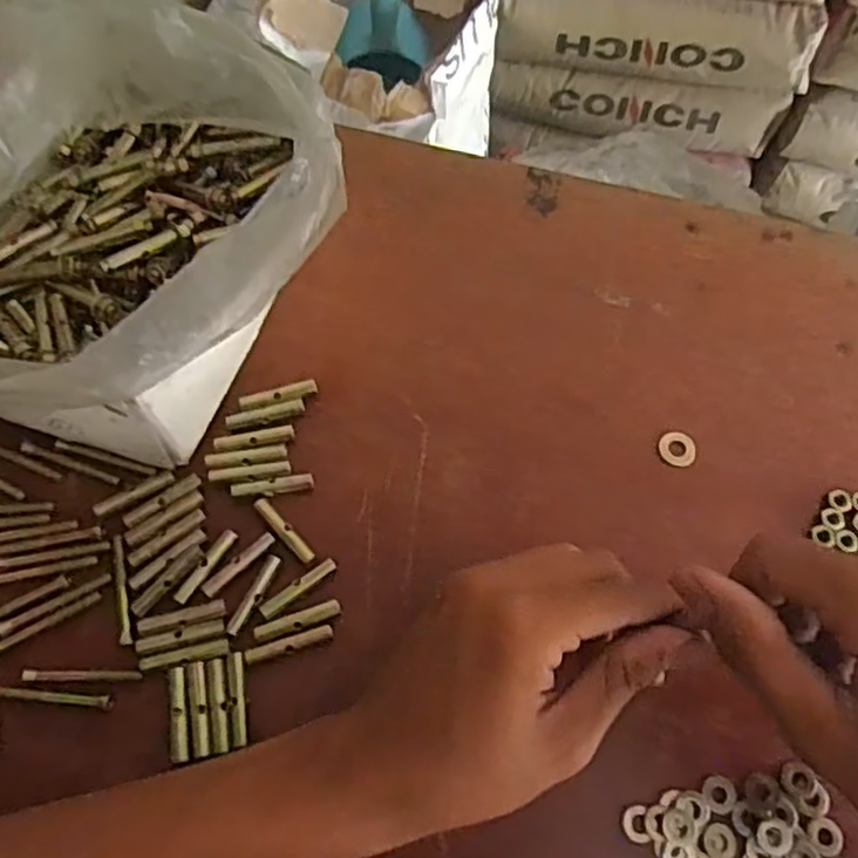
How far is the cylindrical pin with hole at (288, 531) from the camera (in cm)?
33.0
